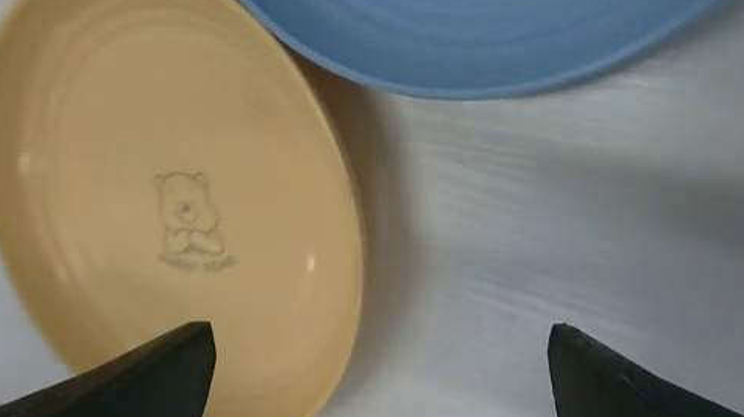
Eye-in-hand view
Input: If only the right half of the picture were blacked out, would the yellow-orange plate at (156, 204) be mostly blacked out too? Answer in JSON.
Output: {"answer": "no"}
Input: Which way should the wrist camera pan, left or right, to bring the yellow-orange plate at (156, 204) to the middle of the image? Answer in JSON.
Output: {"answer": "left"}
